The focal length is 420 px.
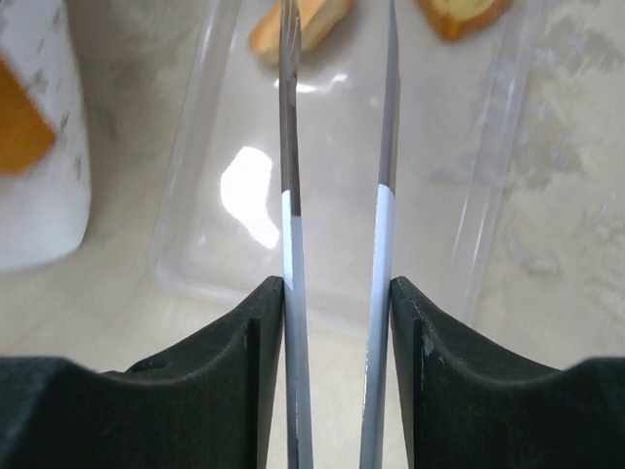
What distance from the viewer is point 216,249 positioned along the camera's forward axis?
1.112ft

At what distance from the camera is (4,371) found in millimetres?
36

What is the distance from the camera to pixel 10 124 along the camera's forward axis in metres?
0.298

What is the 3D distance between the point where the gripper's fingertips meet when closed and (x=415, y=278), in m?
0.183

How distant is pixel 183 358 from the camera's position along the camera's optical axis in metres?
0.079

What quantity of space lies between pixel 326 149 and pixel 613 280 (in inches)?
9.38

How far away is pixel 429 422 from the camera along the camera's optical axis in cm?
8.0

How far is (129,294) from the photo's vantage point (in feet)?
1.142

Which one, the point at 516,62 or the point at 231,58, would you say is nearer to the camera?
the point at 516,62

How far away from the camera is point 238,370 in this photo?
0.081 metres

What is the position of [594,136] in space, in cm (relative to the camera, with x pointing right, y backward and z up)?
(21.2, -30.1, 7.4)

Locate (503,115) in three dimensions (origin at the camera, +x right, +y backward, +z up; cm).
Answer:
(14.5, -31.0, 9.0)

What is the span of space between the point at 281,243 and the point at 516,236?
0.586 ft

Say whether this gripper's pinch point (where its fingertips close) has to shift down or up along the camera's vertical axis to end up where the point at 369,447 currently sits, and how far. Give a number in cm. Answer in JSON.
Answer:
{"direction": "down", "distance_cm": 5.0}

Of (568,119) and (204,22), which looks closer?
(568,119)

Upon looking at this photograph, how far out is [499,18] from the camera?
0.312 meters

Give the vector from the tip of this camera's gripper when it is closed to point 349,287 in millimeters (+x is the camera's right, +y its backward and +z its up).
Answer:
(20, -175, -23)

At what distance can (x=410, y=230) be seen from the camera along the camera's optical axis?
318mm

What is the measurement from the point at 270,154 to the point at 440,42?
0.157m

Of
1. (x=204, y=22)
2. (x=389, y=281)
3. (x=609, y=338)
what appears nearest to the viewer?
(x=389, y=281)

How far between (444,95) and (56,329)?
363 mm

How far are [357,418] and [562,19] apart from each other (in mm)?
343

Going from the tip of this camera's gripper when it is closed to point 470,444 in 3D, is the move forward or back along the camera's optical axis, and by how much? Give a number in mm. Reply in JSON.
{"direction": "back", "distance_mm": 90}

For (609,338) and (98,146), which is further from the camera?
(98,146)

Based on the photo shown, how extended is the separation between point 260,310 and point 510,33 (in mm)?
312

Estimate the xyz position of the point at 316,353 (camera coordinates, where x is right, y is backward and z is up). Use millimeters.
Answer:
(4, -326, -92)

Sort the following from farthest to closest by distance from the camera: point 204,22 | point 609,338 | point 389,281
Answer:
point 204,22 → point 609,338 → point 389,281
